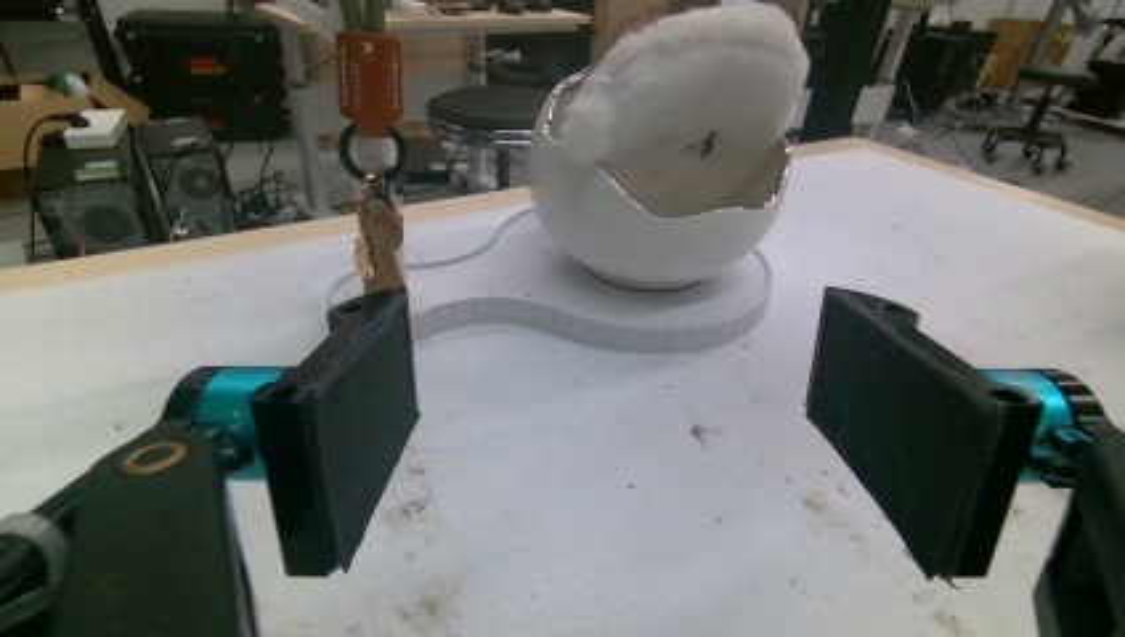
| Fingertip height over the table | 10.4 centimetres |
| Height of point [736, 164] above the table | 7.9 centimetres |
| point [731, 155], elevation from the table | 8.4 centimetres |
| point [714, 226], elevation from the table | 6.5 centimetres |
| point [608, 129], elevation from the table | 10.3 centimetres |
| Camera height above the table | 17.2 centimetres |
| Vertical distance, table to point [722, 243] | 5.5 centimetres |
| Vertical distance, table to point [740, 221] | 6.6 centimetres |
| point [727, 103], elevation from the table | 11.4 centimetres |
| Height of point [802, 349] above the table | 0.0 centimetres |
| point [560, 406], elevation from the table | 0.0 centimetres |
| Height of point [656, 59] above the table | 13.2 centimetres |
